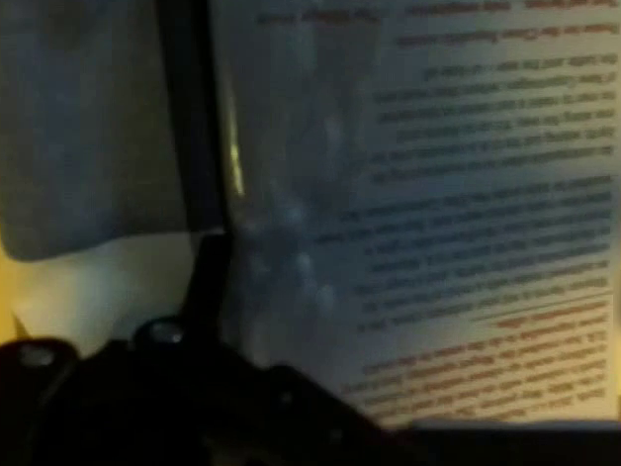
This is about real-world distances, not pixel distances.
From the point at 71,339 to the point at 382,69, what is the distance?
0.092m

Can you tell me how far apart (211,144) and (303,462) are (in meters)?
0.094

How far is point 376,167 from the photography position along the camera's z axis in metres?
0.170

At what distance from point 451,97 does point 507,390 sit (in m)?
0.079

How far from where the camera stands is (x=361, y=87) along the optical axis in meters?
0.164

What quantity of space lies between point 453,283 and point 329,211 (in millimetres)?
38

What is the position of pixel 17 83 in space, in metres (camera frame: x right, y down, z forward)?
(-0.058, -0.029, 0.140)

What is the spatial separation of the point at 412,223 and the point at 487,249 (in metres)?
0.022

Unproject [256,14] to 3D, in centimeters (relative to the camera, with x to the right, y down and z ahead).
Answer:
(-1.2, -4.7, 15.3)

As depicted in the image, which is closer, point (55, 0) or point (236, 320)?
point (55, 0)

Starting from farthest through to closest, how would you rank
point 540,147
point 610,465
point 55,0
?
point 540,147 > point 55,0 > point 610,465

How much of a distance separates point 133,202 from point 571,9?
0.375 feet

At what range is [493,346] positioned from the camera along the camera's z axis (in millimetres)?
191

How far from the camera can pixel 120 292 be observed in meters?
0.161

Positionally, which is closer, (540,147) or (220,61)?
(220,61)

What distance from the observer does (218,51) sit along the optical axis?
0.154 m

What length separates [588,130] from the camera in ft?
0.611

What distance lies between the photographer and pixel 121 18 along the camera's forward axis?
0.486 ft

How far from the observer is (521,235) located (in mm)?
187

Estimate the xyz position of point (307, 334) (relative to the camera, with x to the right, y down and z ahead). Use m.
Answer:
(-0.001, 0.024, 0.175)

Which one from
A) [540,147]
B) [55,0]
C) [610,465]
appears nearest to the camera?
[610,465]

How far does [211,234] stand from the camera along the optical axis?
6.02 inches

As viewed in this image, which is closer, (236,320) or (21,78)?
(21,78)
